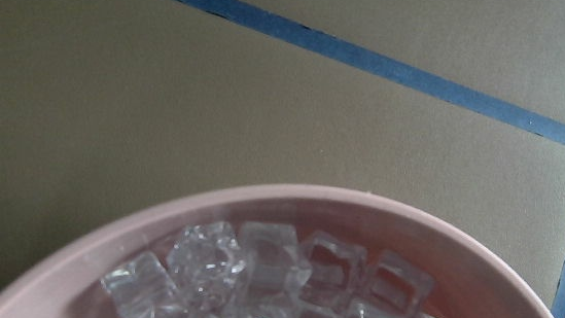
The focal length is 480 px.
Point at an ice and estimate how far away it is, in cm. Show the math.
Position in the image: (337, 260)
Edges: (314, 303), (338, 240)
Size in pixels = sqrt((338 - 314)^2 + (303 - 240)^2) = 67 px
Actual size: about 2.5 cm
Distance = focal length * actual size / size in pixels = 480 * 2.5 / 67 = 17.9 cm
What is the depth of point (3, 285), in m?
0.198
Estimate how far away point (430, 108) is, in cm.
23.5
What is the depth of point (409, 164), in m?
0.233
